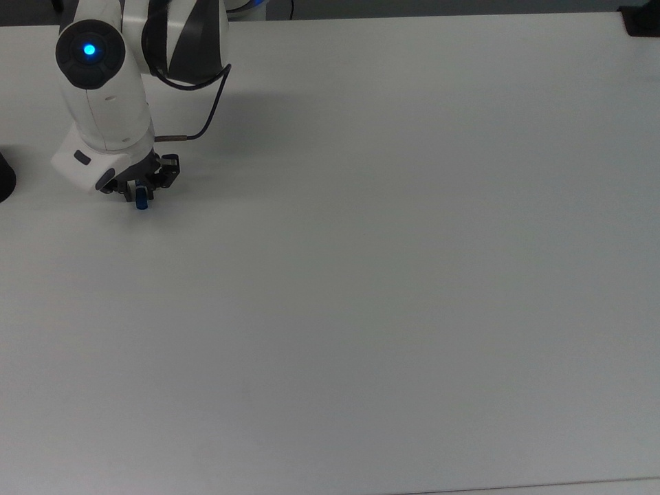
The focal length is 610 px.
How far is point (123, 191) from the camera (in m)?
0.903
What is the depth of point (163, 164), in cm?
85.5
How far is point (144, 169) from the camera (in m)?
0.806
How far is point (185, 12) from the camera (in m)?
0.667
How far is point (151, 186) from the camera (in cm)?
89.8
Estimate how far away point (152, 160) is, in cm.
81.7
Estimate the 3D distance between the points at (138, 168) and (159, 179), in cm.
10.9
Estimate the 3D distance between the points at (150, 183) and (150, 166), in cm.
6.6
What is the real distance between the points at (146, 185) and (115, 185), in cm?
5.0
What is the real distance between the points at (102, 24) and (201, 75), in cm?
12.5
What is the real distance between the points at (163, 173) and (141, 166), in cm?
11.0
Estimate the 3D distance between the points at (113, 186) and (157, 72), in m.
0.241
